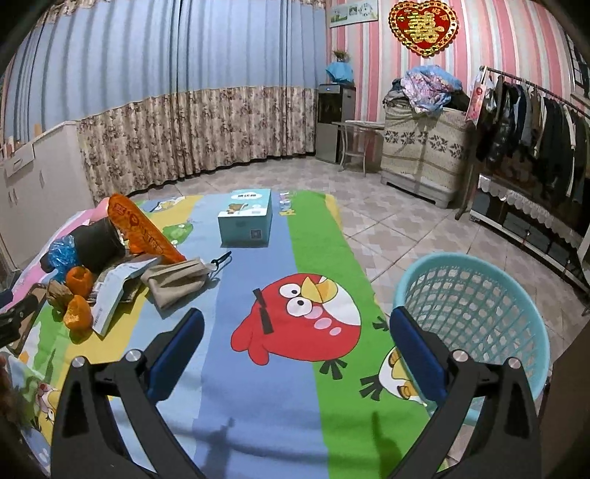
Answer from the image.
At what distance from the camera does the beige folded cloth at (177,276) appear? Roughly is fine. approx. 23 cm
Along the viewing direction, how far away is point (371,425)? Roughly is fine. approx. 12 cm
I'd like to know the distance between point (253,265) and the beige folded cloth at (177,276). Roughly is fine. approx. 10 cm
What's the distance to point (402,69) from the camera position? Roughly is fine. approx. 172 cm
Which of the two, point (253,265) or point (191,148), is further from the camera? point (191,148)
